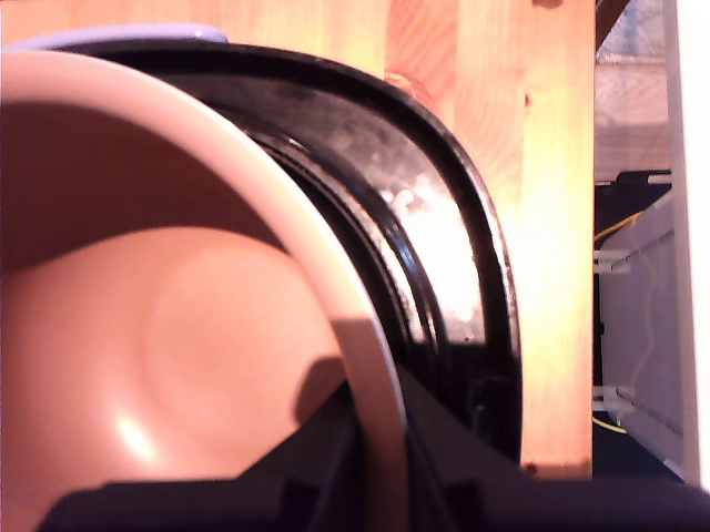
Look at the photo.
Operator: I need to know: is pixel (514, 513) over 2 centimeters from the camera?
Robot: Yes
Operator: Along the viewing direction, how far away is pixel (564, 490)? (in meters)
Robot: About 0.055 meters from the camera.
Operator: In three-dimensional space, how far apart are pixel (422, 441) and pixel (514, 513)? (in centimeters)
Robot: ~3.9 centimeters
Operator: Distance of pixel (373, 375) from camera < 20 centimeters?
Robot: Yes
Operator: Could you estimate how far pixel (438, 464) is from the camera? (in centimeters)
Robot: About 8.2 centimeters from the camera.
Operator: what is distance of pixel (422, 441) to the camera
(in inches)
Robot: About 3.6 inches.
